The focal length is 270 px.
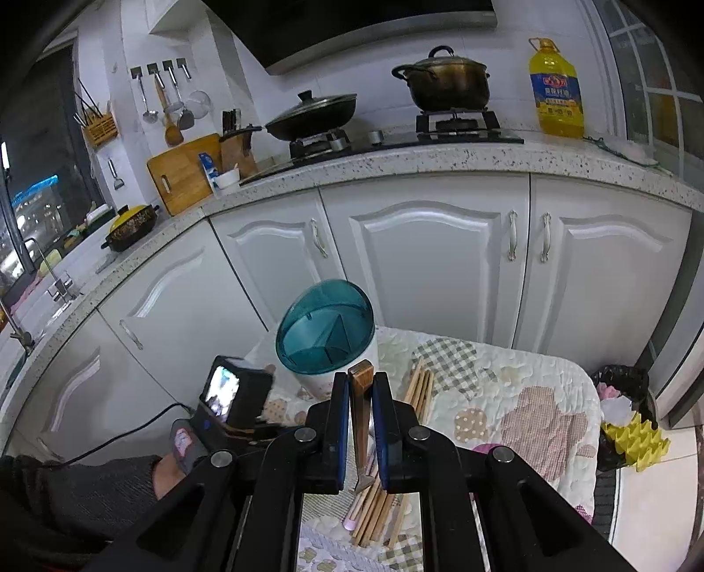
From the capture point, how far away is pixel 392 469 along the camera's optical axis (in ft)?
0.222

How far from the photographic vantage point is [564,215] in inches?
14.63

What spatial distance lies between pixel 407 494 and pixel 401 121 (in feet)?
3.612

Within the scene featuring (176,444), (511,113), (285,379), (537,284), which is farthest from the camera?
(511,113)

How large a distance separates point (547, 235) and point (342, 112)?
2.205ft

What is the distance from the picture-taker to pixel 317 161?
584 mm

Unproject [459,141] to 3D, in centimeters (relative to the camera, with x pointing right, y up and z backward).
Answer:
(20.4, 33.2, -42.3)

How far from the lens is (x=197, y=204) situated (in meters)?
0.810

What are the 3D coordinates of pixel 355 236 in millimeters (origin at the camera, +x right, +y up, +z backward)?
(3, 175, -614)

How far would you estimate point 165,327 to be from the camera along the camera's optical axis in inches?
26.49

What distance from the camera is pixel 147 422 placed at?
0.606 meters

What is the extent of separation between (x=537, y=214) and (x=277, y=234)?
0.629 metres

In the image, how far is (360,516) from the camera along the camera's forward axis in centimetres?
23.4

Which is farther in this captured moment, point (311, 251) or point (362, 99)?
point (362, 99)

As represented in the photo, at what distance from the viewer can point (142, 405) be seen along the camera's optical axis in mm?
596

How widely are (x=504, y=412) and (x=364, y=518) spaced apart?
0.208 m

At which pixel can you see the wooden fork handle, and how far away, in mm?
(361, 396), 113 mm

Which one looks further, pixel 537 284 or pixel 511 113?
pixel 511 113
